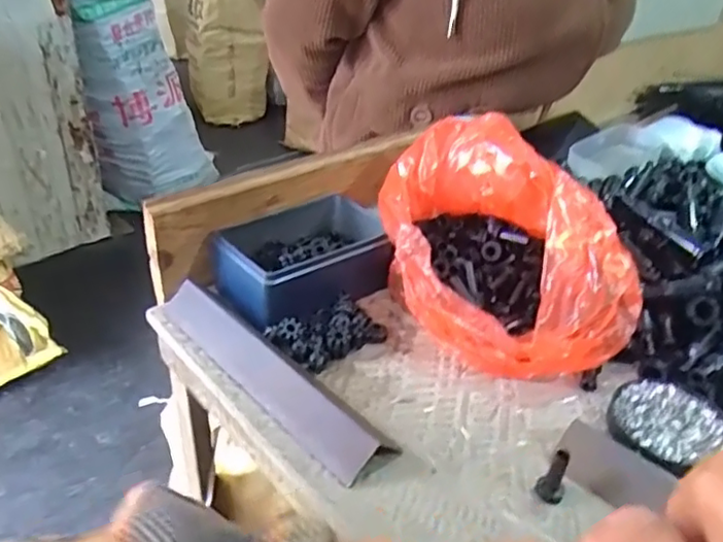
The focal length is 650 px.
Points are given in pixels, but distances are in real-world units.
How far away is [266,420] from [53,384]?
1.467m

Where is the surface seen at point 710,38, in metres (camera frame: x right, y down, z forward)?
(0.574, -0.382, 1.071)

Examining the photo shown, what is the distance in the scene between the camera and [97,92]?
7.808 feet

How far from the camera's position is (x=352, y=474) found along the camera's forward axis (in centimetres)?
42.6

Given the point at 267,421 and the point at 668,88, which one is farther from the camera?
the point at 668,88

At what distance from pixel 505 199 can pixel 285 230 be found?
0.702 feet

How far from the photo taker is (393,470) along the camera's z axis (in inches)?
17.34

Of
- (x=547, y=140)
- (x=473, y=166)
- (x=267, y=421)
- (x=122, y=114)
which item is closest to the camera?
(x=267, y=421)

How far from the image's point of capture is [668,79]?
3.280 ft

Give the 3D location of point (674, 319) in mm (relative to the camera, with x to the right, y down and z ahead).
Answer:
(265, 42, 552)

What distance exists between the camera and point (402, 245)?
56.7cm

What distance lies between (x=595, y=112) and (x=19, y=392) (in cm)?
154.9

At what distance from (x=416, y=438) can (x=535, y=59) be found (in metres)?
0.485

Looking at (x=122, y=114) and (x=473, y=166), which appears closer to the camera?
(x=473, y=166)

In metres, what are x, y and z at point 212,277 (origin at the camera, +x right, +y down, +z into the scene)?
(-0.141, 0.006, 0.616)

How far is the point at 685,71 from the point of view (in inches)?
41.25

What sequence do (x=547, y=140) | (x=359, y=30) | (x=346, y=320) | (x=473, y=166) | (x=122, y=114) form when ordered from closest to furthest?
(x=346, y=320), (x=473, y=166), (x=359, y=30), (x=547, y=140), (x=122, y=114)

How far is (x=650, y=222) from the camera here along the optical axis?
0.634m

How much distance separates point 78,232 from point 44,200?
335mm

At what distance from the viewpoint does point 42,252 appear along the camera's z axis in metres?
2.367

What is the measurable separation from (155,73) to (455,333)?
212.2 cm

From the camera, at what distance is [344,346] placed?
525mm
